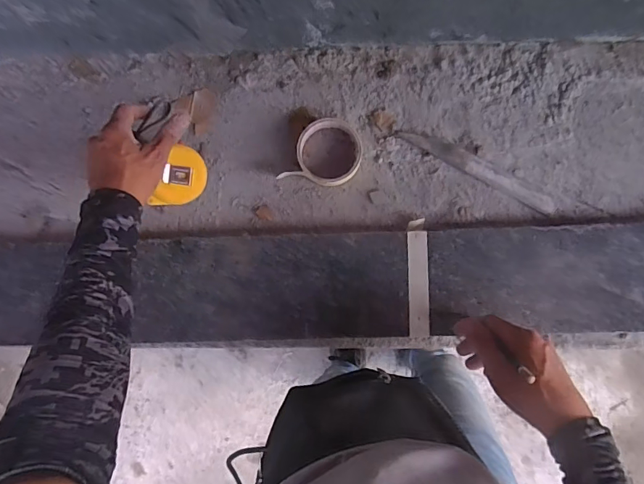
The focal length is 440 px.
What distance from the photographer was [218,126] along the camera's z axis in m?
0.608

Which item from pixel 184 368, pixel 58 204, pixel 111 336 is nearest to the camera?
pixel 111 336

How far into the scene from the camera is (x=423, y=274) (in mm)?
565

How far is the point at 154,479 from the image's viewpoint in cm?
139.8

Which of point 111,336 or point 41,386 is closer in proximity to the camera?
point 41,386

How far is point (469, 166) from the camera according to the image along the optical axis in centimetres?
58.6

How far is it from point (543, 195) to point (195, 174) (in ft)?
1.481

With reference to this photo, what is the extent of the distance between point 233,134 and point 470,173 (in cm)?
32.3

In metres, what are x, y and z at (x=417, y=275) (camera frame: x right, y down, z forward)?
(0.122, 0.042, 0.564)

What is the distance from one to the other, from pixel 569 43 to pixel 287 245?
468mm

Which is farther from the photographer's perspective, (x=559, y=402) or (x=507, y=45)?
(x=507, y=45)

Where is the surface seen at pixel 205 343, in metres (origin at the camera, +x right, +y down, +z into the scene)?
(-0.155, 0.134, 0.587)

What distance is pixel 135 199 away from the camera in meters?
0.471

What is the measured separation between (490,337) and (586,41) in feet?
1.426

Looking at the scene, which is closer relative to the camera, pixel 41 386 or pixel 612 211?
pixel 41 386

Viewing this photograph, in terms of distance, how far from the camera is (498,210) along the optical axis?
0.588 metres

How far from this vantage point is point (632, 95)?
597 mm

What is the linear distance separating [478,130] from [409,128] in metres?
0.093

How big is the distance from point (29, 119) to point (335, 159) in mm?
436

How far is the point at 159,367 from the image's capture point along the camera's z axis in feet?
4.550

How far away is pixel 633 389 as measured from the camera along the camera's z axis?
1393 mm

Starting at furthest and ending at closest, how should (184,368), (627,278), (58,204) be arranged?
(184,368)
(58,204)
(627,278)

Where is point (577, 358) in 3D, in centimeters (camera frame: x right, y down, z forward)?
(80.5, 36.6, 140.0)
